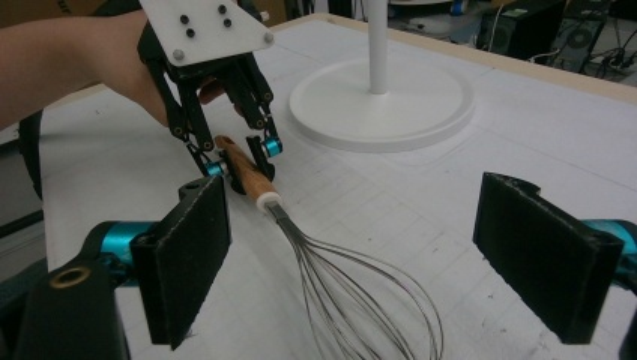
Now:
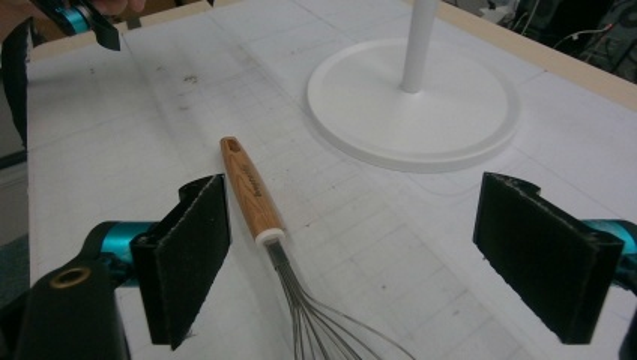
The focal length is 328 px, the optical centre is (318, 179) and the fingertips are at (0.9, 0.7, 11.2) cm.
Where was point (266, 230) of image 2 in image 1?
[267, 193]
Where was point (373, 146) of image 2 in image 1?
[350, 135]
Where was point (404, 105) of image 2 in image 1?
[374, 104]
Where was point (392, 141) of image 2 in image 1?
[367, 130]
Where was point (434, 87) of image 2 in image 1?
[399, 88]
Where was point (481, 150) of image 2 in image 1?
[443, 127]
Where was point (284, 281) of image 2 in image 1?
[286, 229]
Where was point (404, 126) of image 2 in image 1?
[376, 118]
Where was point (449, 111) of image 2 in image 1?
[413, 104]
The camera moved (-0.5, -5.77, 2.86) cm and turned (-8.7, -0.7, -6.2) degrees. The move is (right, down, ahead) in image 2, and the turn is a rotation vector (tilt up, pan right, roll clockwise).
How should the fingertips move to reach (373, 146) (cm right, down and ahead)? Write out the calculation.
Match in image 1: (350, 135)
Lens distortion: small
Corrected for the turn = (350, 135) rotated by (8.7, 0.7, 6.2) degrees = (363, 87)
Parallax in y = 87 − 146 = -59 px
Pixels from centre = 87 − 179 = -92 px
Depth = (focal length × move down − pixels from centre × move ahead) / parallax = (328 × (-5.77) − (-92) × 2.86) / (-59) = (-1892.56 − (-263.12)) / (-59) = -1629.44 / (-59) = 27.6 cm
Right of the camera = (x − centre x) × depth / focal length = (373 − 318) × 27.6 / 328 = 4.6 cm
Down from the camera = (y − centre y) × depth / focal length = (146 − 179) × 27.6 / 328 = -2.8 cm
From the fingertips = (right, down, depth) − fingertips = (4.6, -2.8, 27.6) − (0.9, 0.7, 11.2) = (3.7, -3.5, 16.4) cm
Between the fingers? no
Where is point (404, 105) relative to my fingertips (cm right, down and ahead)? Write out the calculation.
Match in image 1: (374, 104)
Lens distortion: small
Corrected for the turn = (374, 104) rotated by (8.7, 0.7, 6.2) degrees = (392, 56)
Parallax in y = 56 − 105 = -49 px
Pixels from centre = 56 − 179 = -123 px
Depth = (focal length × move down − pixels from centre × move ahead) / parallax = (328 × (-5.77) − (-123) × 2.86) / (-49) = (-1892.56 − (-351.78)) / (-49) = -1540.78 / (-49) = 31.4 cm
Right of the camera = (x − centre x) × depth / focal length = (404 − 318) × 31.4 / 328 = 8.2 cm
Down from the camera = (y − centre y) × depth / focal length = (105 − 179) × 31.4 / 328 = -7.1 cm
From the fingertips = (right, down, depth) − fingertips = (8.2, -7.1, 31.4) − (0.9, 0.7, 11.2) = (7.3, -7.8, 20.2) cm
Between the fingers? no
